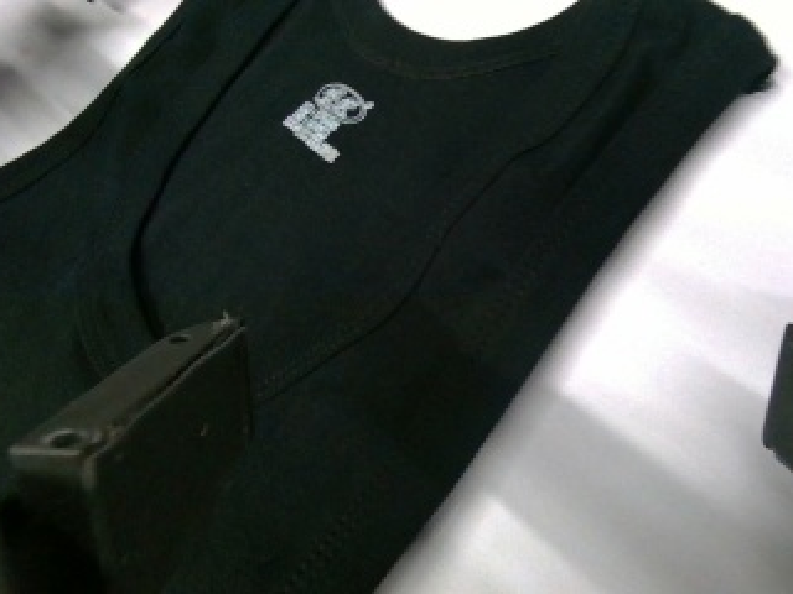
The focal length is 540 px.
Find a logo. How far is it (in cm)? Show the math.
Location: (338, 107)
Opposite edges: (306, 145), (349, 88)
Span in the image = √((349 − 306)² + (145 − 88)²) = 71 px
Real span ≈ 2.3 cm
Depth = focal length × real span ÷ span in the image = 540 × 2.3 ÷ 71 = 17.5 cm
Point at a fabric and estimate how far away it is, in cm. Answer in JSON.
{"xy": [353, 181], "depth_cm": 15.5}
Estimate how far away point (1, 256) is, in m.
0.196
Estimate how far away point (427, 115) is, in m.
0.155
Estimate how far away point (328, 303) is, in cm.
14.3
